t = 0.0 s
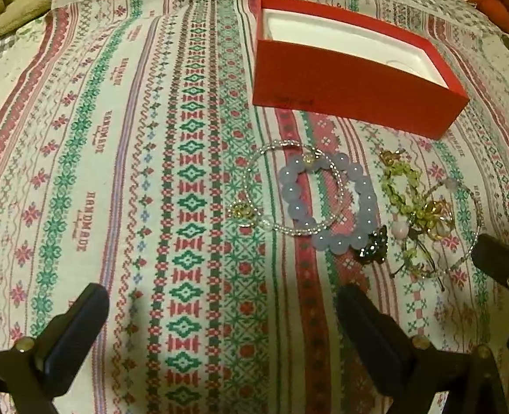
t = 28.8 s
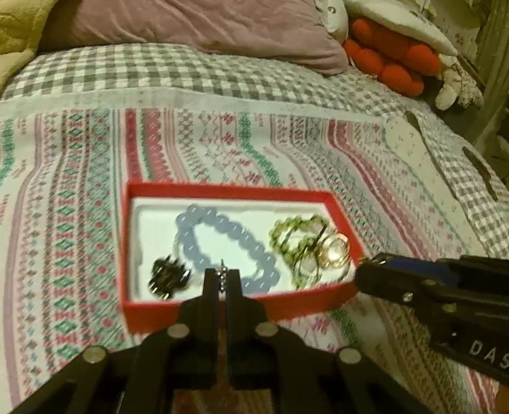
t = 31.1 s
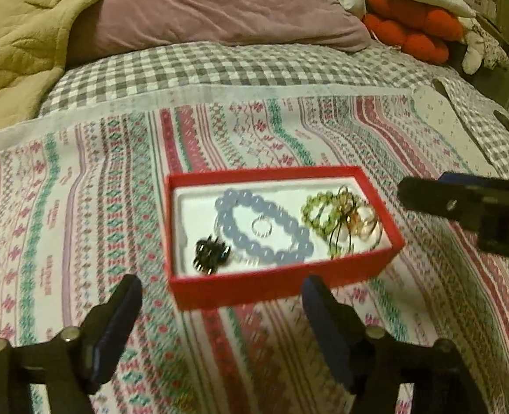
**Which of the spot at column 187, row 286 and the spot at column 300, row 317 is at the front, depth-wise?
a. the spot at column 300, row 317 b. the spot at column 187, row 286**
b

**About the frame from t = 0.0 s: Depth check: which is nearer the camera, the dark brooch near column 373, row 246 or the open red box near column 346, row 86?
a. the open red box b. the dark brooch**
b

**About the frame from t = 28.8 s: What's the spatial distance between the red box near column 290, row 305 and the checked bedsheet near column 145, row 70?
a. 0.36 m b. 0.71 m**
a

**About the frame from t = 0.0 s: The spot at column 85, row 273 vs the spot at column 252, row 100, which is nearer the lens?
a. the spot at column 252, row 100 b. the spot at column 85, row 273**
b

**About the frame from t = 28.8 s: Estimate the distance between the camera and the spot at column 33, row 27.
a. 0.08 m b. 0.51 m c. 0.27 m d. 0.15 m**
c

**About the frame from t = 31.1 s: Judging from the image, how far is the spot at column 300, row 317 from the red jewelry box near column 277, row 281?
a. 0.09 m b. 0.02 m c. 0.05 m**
c

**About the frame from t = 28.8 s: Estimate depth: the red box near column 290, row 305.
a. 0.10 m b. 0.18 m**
b

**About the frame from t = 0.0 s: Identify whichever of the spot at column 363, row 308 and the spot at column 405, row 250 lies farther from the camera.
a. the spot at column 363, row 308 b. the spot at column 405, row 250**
b

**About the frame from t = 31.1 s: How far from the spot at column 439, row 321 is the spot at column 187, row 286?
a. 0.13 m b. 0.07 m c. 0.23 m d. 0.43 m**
c

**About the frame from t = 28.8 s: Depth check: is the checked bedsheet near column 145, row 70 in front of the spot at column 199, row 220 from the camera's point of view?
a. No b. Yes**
a

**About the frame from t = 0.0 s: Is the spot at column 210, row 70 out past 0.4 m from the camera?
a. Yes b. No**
b

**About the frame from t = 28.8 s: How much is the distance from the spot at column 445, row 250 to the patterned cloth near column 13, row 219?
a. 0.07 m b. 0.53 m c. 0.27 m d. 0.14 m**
b

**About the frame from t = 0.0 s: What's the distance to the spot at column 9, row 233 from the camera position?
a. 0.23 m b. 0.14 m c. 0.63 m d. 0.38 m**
b

